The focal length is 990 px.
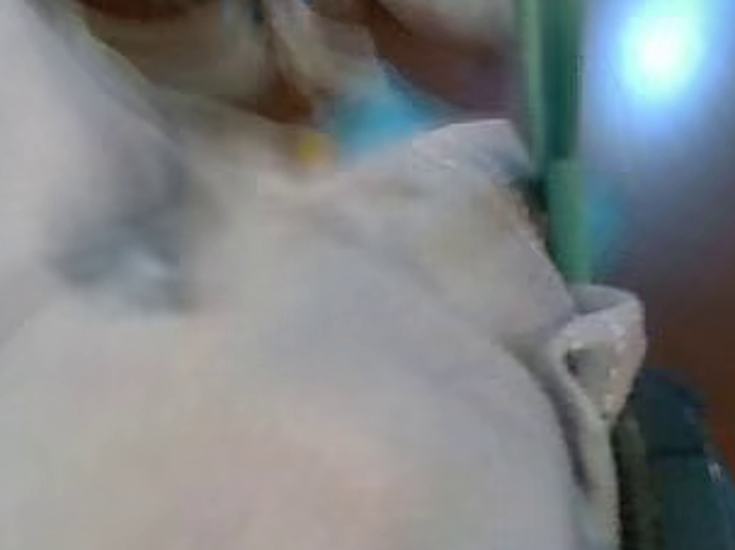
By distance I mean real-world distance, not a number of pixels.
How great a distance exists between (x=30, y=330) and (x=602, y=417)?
1.95 inches

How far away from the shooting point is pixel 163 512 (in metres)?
0.069

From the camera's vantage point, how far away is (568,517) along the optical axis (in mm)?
76

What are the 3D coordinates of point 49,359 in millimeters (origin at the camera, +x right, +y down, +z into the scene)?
(-25, 7, 81)

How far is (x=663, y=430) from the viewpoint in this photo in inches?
3.13

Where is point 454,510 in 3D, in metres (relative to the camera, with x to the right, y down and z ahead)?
(0.006, 0.016, 0.068)

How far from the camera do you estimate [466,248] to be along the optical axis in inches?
3.44

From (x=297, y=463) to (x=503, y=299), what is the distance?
0.024 meters

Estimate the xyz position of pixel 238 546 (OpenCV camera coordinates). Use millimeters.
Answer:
(-8, 18, 67)

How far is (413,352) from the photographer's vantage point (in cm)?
7.3

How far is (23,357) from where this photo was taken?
0.276 feet

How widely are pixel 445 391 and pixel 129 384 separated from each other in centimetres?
2.3

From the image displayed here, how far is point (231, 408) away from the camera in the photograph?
0.071 meters

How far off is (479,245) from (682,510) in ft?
0.096

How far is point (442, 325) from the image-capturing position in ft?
0.254

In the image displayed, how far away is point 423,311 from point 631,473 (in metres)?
0.022

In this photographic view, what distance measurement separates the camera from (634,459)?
0.078m
